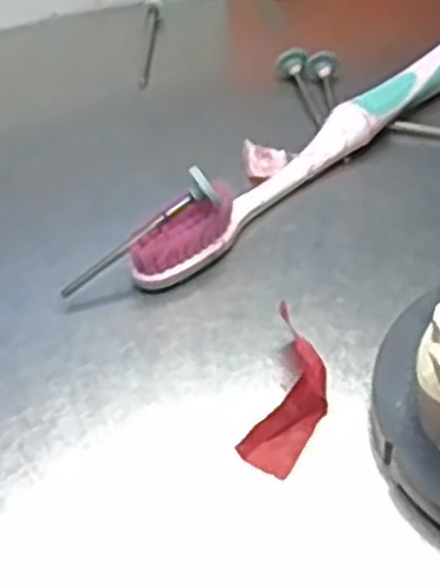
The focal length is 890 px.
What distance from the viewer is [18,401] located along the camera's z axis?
7.86 inches

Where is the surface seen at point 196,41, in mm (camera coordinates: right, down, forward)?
(-8, -91, 318)

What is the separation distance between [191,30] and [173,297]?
138mm

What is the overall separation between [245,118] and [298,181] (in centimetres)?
10.2

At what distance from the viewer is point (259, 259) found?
225 millimetres

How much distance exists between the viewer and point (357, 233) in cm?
23.1

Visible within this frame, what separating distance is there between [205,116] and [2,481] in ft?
0.576

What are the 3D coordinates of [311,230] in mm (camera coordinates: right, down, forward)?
(24, -16, 231)

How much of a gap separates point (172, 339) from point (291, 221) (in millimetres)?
49

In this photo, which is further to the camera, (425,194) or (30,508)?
(425,194)

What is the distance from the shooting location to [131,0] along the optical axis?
30.2 cm

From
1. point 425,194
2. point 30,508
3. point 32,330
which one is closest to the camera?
point 30,508

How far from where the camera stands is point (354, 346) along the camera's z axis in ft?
0.675

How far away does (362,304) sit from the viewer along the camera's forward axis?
215 millimetres

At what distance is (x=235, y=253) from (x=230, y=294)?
1.4 centimetres

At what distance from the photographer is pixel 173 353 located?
206mm

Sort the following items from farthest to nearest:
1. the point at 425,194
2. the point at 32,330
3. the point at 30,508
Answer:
the point at 425,194 > the point at 32,330 > the point at 30,508

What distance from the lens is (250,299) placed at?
0.217m

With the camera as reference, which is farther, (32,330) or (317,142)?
(317,142)

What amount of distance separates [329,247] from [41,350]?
7.5cm

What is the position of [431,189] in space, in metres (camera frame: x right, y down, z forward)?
(0.059, -0.029, 0.243)

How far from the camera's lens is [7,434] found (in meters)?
0.194
